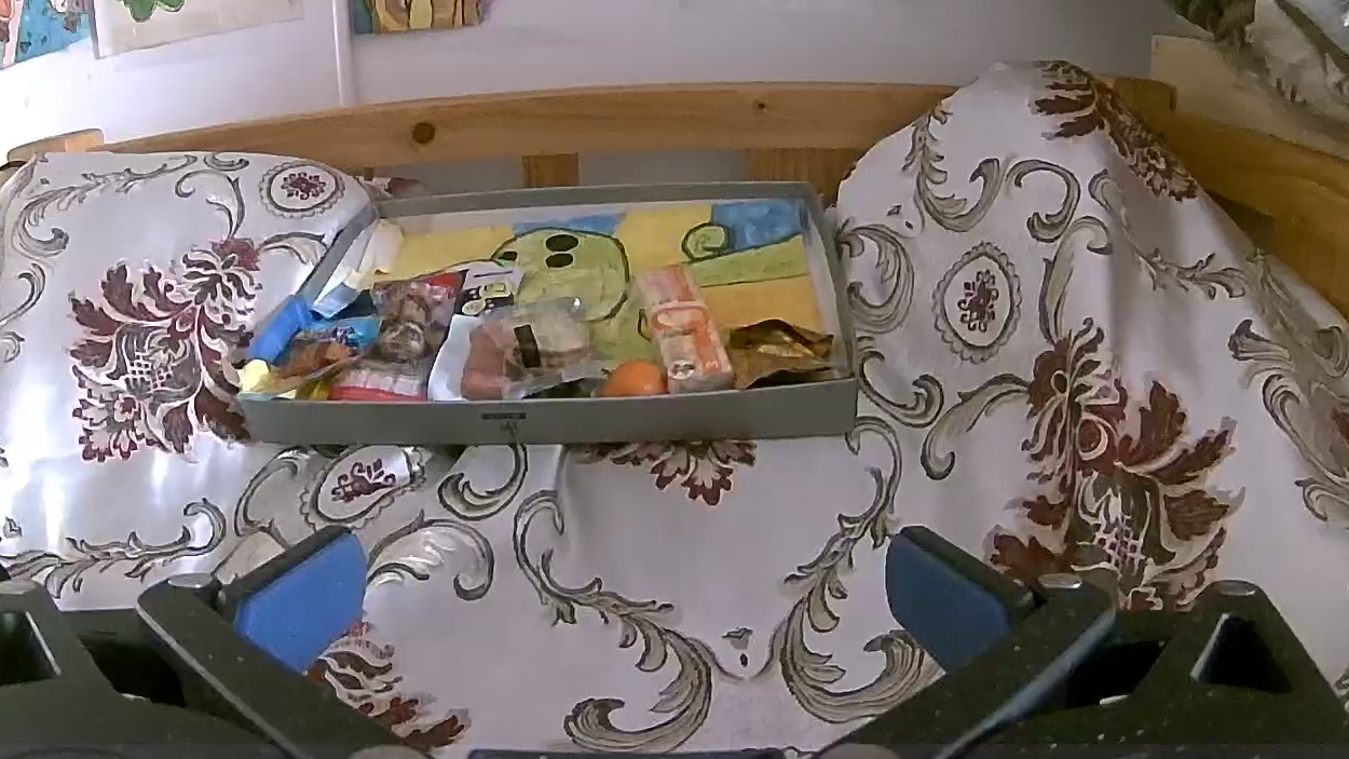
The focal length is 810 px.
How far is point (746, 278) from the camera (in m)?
0.551
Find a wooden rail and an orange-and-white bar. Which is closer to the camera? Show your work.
Wooden rail: pixel (616, 124), depth ≈ 65.7 cm
Orange-and-white bar: pixel (682, 331), depth ≈ 44.7 cm
Comparison: 44.7 < 65.7
Answer: orange-and-white bar
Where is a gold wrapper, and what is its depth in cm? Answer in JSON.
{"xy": [780, 346], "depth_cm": 43.7}
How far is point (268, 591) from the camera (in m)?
0.096
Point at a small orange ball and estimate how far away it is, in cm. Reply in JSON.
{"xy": [635, 379], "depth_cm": 42.0}
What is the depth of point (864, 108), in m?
0.635
